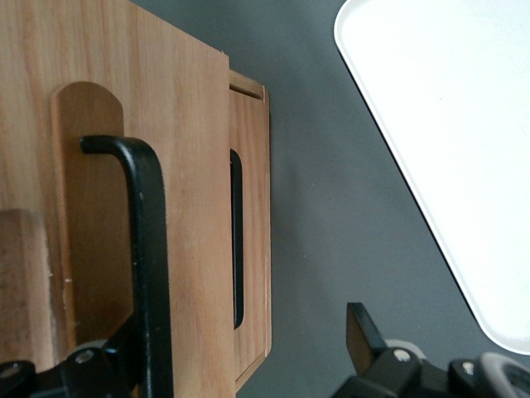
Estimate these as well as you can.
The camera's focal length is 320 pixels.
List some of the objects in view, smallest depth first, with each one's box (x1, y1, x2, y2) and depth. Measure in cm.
- wooden cabinet: [0, 0, 271, 397], 13.5 cm
- white tray: [335, 0, 530, 354], 30.4 cm

